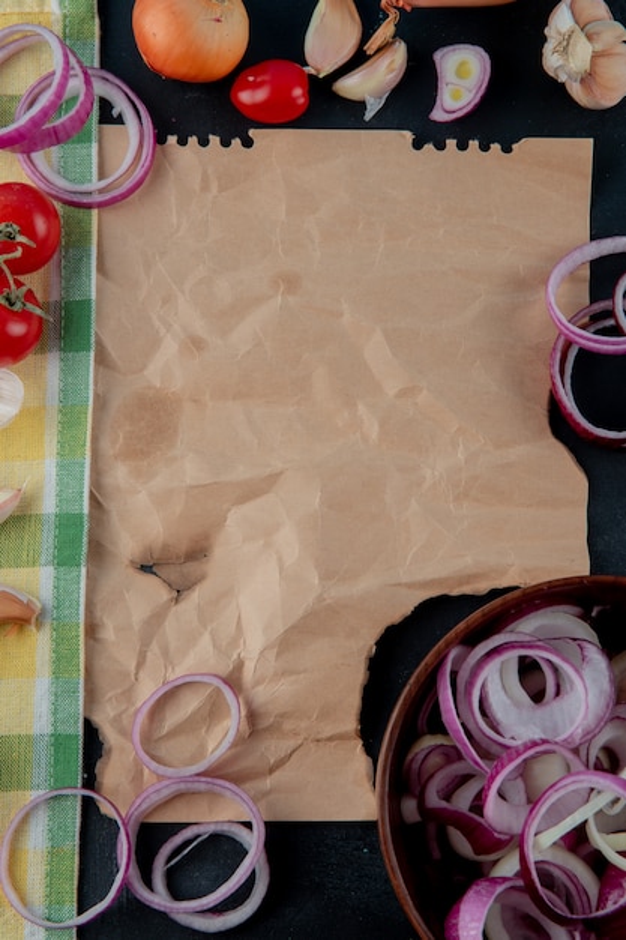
- Let me know the depth of the cherry tomato at (272, 92).
- 72.1 centimetres.
- Could you tell me how far apart pixel (15, 772) and the cherry tomato at (272, 92) really are?
- 31.6 centimetres.
- how far away is the garlic clove at (374, 77) from the camera in this shot
- 72.9 centimetres.
- Looking at this photo, what's the depth of the sliced red onion at (123, 171)?
- 72.6 centimetres.
- Estimate how far the sliced red onion at (123, 171) lies from the crumpled kraft paper at (314, 434) in the physical scene.
- 14.3 centimetres.
- please estimate depth for the red onion ring at (165, 796)
- 71.2 centimetres.
